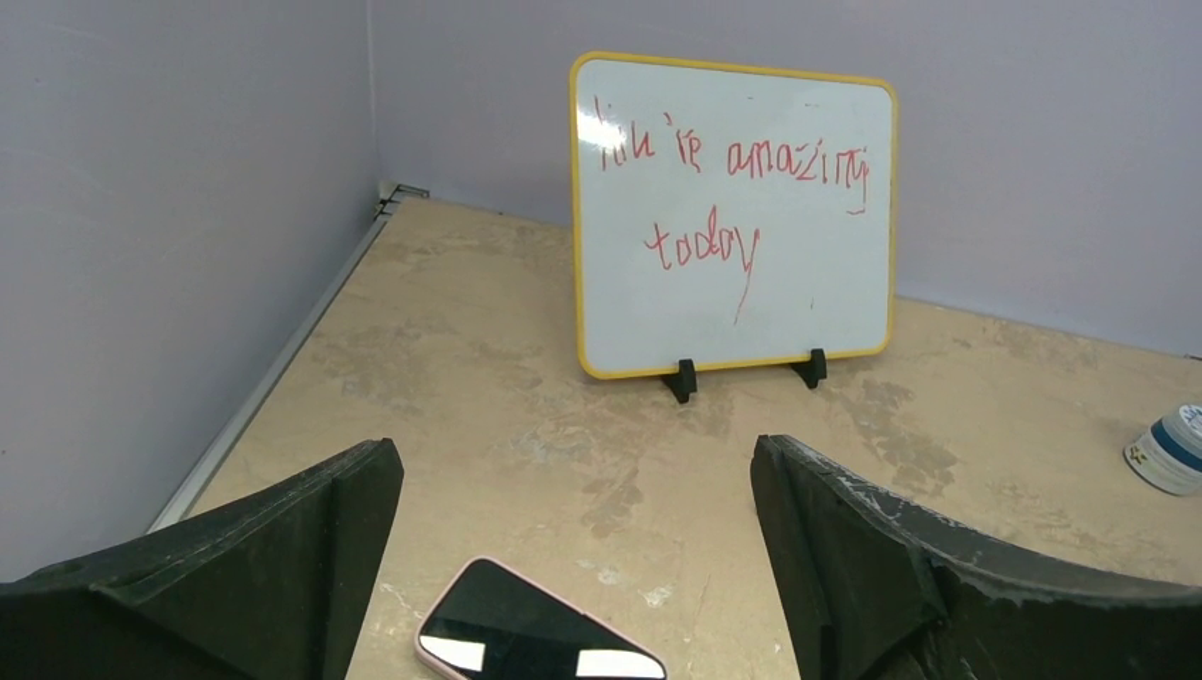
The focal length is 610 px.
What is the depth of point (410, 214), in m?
0.71
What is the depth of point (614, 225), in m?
0.53
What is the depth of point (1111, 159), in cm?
68.1
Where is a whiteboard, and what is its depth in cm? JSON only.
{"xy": [732, 156], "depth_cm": 55.9}
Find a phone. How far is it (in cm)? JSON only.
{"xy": [502, 631], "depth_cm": 37.6}
